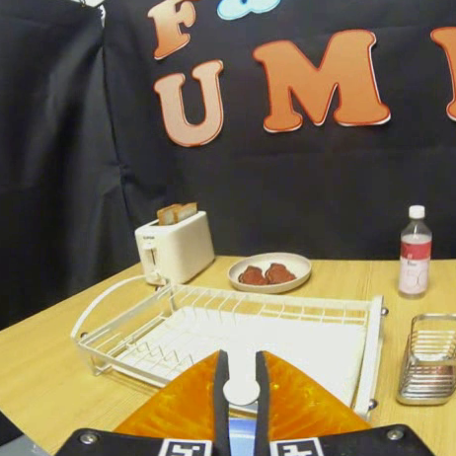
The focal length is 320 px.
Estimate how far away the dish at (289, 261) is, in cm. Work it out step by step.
Actual span ≈ 19.0 cm
Edge pixels: (227, 273), (310, 273)
Span in pixels = 310 - 227 = 83 px
Depth = focal length * actual span / span in pixels = 320 * 19.0 / 83 = 73.3 cm
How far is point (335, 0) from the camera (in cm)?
67.1
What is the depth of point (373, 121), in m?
0.739
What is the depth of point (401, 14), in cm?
60.5
